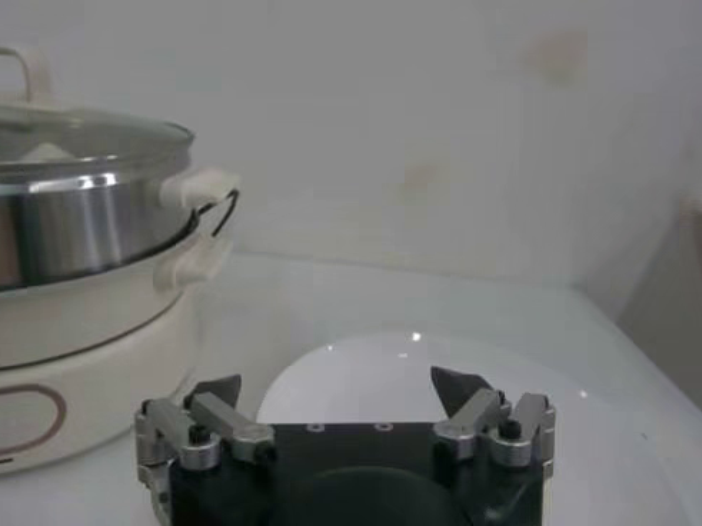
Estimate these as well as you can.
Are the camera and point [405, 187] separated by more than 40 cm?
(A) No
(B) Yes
B
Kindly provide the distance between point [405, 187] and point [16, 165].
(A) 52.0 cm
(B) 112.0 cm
A
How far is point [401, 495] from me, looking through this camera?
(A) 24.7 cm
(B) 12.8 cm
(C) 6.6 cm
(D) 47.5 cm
B
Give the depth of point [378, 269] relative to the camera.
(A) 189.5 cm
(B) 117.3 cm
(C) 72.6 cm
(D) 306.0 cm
C
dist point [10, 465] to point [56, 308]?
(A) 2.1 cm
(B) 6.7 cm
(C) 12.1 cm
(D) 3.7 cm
C
